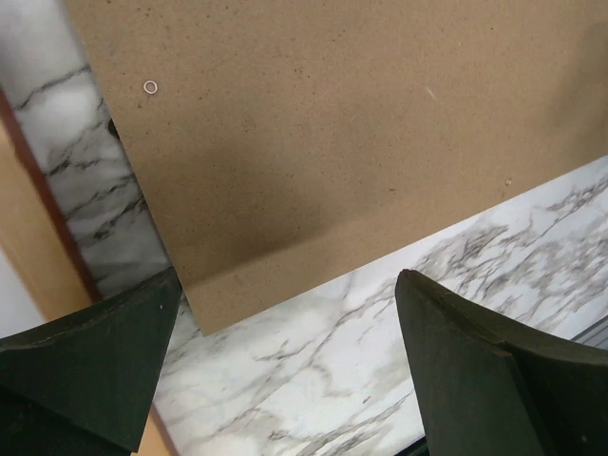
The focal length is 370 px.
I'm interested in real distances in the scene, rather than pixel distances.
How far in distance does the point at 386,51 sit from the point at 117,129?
10.5cm

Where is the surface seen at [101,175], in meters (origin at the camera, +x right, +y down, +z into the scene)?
(-0.068, -0.019, 0.122)

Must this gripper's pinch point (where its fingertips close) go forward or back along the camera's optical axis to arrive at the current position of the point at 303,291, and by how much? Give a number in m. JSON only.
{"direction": "forward", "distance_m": 0.037}

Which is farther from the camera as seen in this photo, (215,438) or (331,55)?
(215,438)

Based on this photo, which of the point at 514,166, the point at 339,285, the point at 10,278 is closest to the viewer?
the point at 10,278

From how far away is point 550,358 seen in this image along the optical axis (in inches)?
2.37

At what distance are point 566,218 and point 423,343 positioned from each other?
0.778 feet

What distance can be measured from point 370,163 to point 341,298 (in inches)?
3.03

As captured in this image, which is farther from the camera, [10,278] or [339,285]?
[339,285]

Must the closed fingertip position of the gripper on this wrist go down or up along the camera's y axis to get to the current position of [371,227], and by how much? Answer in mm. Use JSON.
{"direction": "up", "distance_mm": 21}

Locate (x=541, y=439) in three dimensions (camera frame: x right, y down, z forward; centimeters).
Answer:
(4.1, 3.6, 6.4)

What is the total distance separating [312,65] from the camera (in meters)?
0.137

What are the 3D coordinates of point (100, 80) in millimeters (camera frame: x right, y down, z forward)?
(-61, -45, 110)

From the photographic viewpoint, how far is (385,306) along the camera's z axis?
226 millimetres

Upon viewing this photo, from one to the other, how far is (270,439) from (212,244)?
0.497 feet

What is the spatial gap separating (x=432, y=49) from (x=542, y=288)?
0.253 metres

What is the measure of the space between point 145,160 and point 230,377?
4.76 inches

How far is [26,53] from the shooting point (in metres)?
0.100

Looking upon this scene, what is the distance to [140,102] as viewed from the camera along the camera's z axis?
4.60 inches

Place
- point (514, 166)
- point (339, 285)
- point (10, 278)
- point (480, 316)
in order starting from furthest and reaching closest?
point (514, 166)
point (339, 285)
point (10, 278)
point (480, 316)

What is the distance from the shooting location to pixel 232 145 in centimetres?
13.6

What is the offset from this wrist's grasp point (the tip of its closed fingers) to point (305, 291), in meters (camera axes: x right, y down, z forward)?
(0.006, 0.010, 0.037)

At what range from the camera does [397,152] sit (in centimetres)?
17.3

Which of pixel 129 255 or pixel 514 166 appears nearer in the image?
pixel 129 255

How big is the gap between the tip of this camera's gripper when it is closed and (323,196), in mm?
41

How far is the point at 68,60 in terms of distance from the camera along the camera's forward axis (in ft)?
0.345

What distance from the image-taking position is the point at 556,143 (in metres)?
0.229
